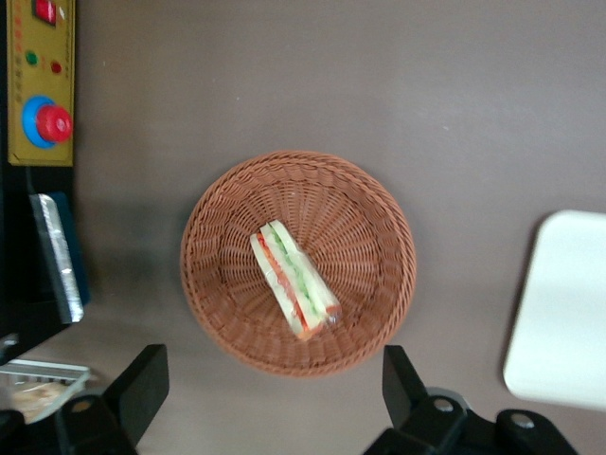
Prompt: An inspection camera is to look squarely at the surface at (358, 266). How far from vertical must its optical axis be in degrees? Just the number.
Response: 5

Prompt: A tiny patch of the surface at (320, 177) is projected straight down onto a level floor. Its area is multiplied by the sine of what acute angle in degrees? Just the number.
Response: 31

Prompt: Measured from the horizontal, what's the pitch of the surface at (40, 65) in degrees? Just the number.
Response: 88

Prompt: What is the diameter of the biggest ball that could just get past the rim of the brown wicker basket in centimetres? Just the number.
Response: 27.2

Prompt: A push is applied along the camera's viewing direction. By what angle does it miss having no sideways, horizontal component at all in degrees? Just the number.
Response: 12

